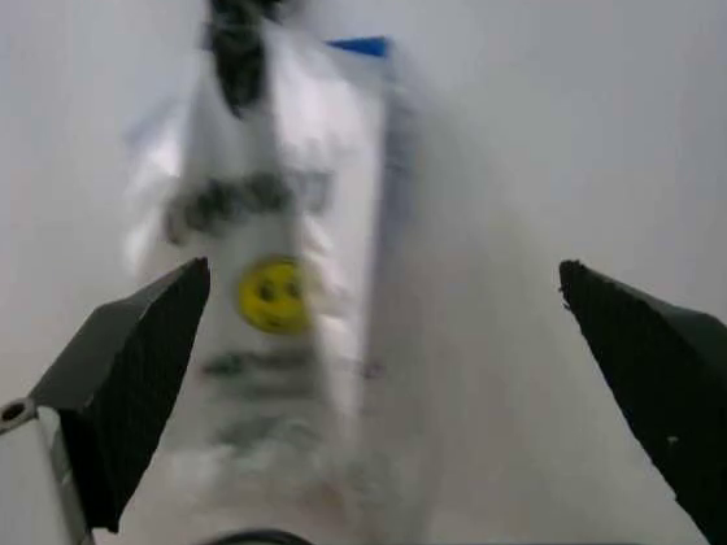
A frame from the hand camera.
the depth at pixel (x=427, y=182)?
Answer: It's about 429 mm away.
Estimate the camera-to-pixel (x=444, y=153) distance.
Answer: 421 mm from the camera.
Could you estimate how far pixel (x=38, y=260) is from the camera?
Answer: The depth is 523 mm.
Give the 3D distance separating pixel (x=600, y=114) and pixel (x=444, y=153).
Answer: ~140 mm
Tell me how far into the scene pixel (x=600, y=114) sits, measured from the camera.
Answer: 394 mm.
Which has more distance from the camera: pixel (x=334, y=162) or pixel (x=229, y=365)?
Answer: The more distant is pixel (x=229, y=365).
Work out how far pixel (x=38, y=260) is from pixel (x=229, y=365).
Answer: Close to 293 mm.
